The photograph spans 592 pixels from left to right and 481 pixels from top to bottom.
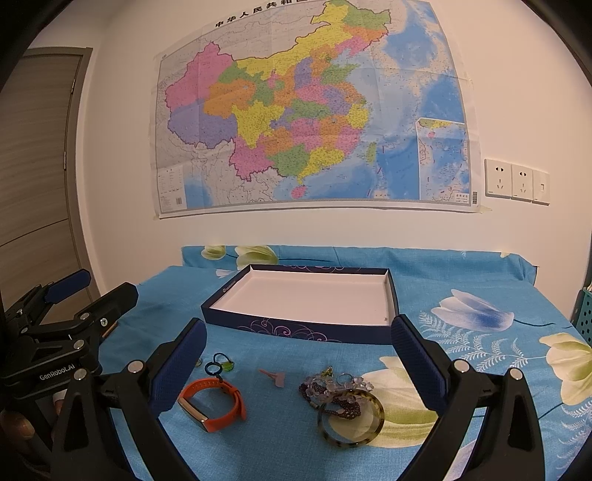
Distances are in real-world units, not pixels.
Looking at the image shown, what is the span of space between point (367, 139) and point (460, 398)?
19.44 inches

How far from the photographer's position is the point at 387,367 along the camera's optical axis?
227 mm

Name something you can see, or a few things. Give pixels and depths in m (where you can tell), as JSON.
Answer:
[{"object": "tortoiseshell bangle", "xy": [350, 422]}, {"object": "orange wristband", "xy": [215, 405], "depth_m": 0.191}, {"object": "door", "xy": [33, 185]}, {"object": "cloth-covered table", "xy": [483, 366]}]

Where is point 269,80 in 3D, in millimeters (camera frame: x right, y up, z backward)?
(-68, 432, -432)

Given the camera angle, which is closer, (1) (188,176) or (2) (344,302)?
(2) (344,302)

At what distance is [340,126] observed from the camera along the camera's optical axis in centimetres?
43.3

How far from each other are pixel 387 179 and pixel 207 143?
1.561ft

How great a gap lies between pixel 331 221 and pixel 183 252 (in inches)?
18.16

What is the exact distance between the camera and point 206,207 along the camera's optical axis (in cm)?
60.0

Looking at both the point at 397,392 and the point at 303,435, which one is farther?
the point at 397,392

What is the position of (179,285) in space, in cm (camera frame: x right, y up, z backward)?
(-27.4, -6.9, -47.2)

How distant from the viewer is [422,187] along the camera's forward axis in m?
0.428

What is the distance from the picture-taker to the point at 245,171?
21.01 inches

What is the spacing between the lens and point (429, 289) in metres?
0.372

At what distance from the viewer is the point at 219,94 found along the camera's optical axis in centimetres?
47.8

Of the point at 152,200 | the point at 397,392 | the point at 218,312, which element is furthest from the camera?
the point at 152,200

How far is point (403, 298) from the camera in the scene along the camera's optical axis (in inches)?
14.25

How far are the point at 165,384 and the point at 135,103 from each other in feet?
3.265
